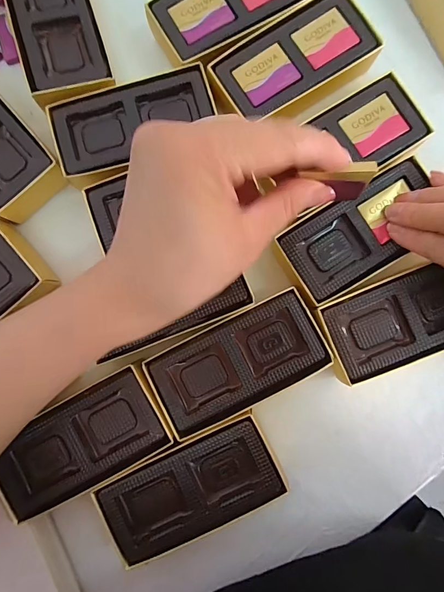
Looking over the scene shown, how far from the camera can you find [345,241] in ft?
0.799

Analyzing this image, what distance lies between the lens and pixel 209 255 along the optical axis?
0.470ft

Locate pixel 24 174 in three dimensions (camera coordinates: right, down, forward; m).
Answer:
(-0.140, -0.087, 0.248)

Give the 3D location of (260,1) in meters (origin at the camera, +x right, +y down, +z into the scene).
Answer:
(0.028, -0.211, 0.242)

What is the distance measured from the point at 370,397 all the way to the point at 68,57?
331 millimetres

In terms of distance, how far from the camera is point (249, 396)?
0.240 m

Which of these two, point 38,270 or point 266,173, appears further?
point 38,270

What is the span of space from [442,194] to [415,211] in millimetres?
17

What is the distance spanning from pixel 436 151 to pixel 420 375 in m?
0.174

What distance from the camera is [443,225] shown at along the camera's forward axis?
0.664ft

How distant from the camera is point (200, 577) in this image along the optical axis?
262mm

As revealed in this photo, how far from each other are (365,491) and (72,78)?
36.4 cm

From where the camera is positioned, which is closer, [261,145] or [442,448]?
[261,145]

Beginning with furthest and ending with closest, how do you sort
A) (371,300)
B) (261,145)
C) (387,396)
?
1. (387,396)
2. (371,300)
3. (261,145)

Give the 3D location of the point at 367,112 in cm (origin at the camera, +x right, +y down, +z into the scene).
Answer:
(10.2, -12.8, 23.7)

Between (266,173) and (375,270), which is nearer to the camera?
(266,173)

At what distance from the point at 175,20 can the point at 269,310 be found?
0.709 ft

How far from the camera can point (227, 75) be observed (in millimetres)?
241

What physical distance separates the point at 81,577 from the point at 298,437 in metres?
0.177

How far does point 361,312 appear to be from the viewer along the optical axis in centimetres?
23.9

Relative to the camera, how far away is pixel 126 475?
234 millimetres

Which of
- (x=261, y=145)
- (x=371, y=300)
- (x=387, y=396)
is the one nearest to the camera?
(x=261, y=145)

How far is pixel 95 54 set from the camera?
0.805 feet
